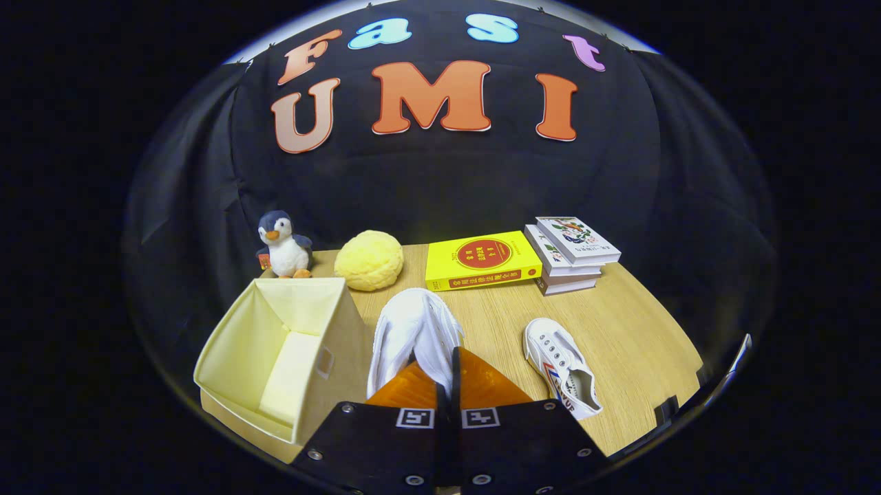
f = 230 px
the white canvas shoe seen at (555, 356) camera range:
262 mm.
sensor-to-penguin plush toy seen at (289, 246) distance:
509 mm.
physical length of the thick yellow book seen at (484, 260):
260 mm.
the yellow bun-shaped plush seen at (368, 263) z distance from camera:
455 mm.
